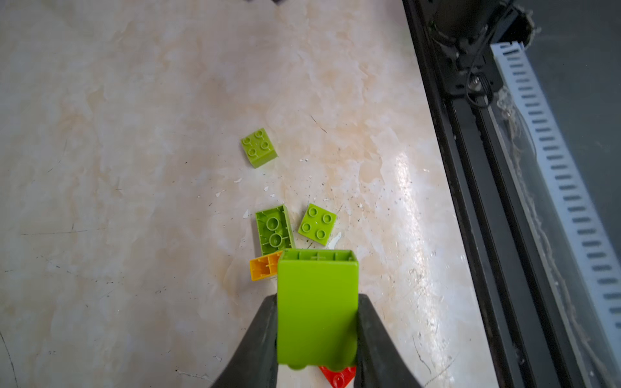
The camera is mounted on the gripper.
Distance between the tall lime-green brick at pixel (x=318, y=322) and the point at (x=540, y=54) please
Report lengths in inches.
Around 16.5 inches.
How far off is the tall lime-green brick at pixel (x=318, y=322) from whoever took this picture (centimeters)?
Around 8.2 centimeters.
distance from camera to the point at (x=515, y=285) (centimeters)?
Around 21.2 centimeters.
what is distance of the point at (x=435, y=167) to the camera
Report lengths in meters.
Around 0.252 meters.
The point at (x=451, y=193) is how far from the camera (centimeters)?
Around 24.7 centimeters.
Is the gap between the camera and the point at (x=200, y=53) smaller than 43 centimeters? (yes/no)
Yes.
